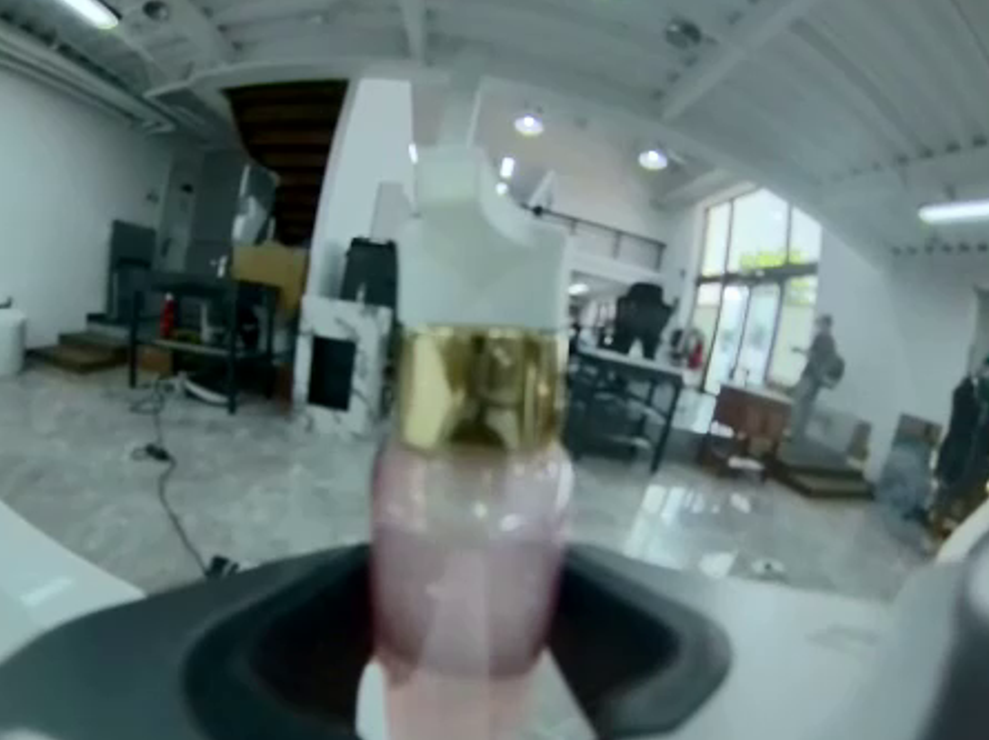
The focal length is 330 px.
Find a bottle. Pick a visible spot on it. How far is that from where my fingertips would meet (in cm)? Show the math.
Where the fingertips would meet: pixel (478, 533), depth ≈ 11.0 cm
Bottle: pixel (470, 501), depth ≈ 6.5 cm
Ahead = object depth − fingertip depth = 6.5 − 11.0 = -4.5 cm
Right of the fingertips ≈ -0.5 cm
Down from the fingertips ≈ -2.9 cm
Distance = √(ahead² + right² + down²) = √((-4.5)² + (-0.5)² + (-2.9)²) = 5.4 cm
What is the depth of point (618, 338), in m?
2.785
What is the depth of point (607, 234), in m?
7.389
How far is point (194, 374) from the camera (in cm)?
208.5
